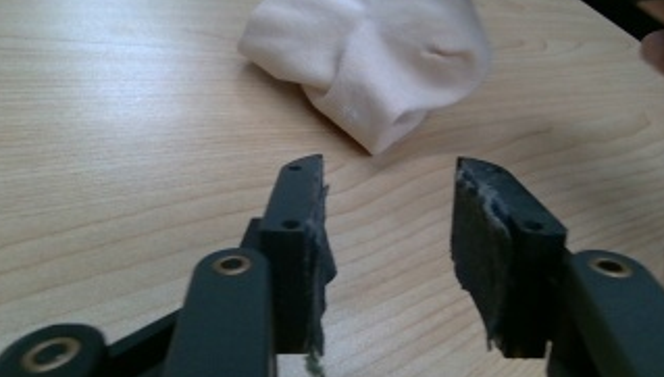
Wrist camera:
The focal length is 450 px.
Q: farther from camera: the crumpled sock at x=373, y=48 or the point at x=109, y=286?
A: I'd go with the crumpled sock at x=373, y=48.
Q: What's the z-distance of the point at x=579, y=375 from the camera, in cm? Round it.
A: Estimated at 7 cm.
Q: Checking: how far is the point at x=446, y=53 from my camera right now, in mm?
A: That's 181 mm.
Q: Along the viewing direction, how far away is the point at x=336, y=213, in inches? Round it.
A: I'd estimate 6 in.
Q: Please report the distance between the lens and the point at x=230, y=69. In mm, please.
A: 199 mm.
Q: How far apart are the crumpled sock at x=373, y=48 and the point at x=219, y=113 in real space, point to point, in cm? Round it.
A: Just about 7 cm.
